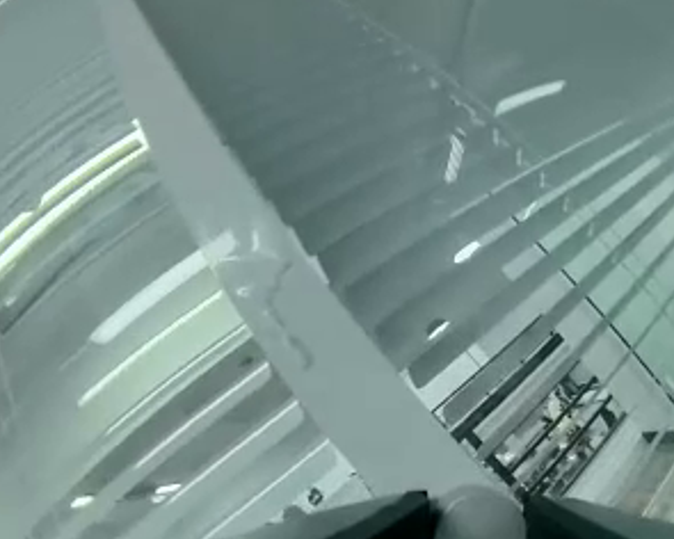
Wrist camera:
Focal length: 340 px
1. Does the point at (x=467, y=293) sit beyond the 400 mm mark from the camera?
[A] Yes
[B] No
[B]
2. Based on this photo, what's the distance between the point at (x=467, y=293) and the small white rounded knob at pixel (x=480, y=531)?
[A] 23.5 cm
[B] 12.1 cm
[B]
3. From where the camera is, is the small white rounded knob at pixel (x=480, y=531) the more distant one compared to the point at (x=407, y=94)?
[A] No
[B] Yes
[A]
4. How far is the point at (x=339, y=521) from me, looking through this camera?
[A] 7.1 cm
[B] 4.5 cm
[A]
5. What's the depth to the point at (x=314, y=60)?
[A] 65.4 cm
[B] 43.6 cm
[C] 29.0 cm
[C]
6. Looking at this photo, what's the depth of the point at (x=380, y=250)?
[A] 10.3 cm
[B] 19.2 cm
[B]
